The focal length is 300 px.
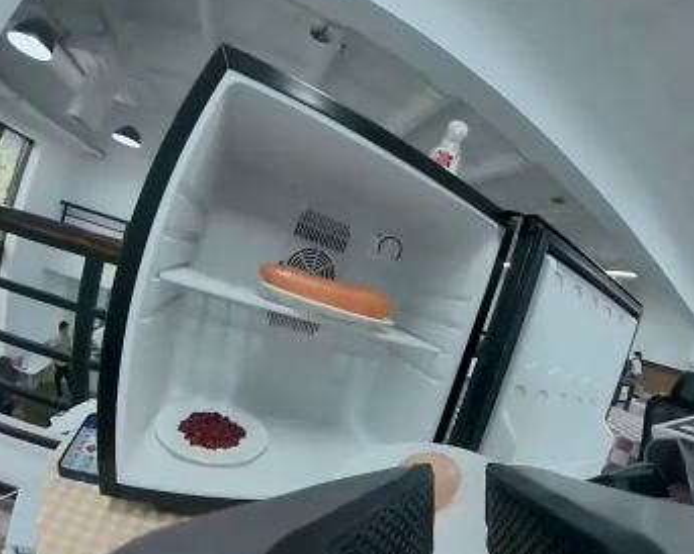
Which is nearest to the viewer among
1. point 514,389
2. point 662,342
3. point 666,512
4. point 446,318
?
point 666,512

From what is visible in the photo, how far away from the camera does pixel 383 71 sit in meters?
2.893

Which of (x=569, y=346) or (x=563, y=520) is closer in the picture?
(x=563, y=520)

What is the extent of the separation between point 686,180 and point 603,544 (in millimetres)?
4161

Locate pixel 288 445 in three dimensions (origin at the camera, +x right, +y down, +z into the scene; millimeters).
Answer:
(-98, 242, 426)

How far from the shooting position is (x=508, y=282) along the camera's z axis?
0.363m

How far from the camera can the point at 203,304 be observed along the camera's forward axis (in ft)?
1.602

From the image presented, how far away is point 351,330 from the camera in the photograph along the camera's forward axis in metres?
0.381

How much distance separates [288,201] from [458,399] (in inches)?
15.91

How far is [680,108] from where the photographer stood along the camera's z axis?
61.03 inches

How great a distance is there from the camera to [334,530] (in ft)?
0.200

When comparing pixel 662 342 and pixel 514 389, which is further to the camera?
pixel 662 342

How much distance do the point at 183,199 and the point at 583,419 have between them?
679 mm

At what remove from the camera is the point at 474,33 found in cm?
120.8

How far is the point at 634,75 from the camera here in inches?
60.71

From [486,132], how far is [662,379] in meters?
4.883

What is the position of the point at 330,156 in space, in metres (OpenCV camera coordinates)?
(-0.024, -0.145, 0.374)

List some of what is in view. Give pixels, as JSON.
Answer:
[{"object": "plate", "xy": [456, 538]}]
